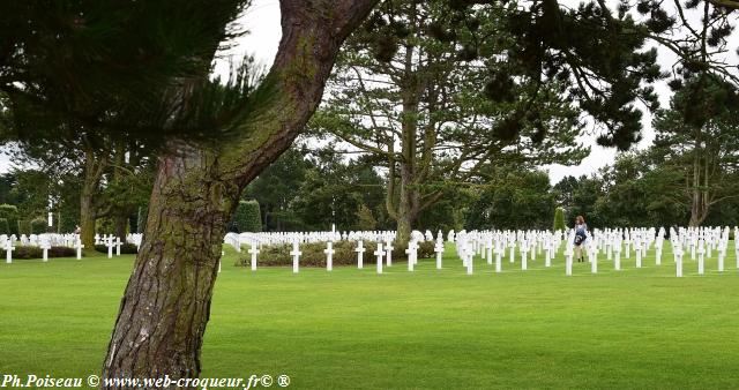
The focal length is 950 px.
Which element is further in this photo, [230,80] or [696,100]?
[696,100]

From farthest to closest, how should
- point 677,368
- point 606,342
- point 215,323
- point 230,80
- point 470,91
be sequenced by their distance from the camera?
point 470,91, point 215,323, point 606,342, point 677,368, point 230,80

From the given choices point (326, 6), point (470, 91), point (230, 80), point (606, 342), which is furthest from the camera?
point (470, 91)

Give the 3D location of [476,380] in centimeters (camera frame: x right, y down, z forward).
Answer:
(90, 156, 802)

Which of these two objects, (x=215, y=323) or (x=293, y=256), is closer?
(x=215, y=323)

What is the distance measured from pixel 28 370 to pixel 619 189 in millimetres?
58911

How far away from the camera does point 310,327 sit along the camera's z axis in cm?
1200

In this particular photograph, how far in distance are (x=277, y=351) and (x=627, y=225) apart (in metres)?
57.9

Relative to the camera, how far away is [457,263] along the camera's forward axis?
96.8 feet

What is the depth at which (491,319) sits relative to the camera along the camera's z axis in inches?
508

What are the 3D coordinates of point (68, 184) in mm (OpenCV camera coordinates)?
(-12425, -453, 39281)

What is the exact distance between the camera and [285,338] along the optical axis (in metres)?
10.8

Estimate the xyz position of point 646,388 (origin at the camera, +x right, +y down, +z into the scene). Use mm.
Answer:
(2239, 1566, 7699)

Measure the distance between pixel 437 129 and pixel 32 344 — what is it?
24.0 metres

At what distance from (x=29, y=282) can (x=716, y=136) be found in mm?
49435

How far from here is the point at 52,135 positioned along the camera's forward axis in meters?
4.09

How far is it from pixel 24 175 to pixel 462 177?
17860mm

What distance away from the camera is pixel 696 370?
8.53 metres

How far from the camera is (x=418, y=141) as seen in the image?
114 ft

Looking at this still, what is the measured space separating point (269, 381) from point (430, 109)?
26731 millimetres

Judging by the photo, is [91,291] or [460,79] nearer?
[91,291]

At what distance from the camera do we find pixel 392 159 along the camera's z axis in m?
34.1

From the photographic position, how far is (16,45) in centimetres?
365
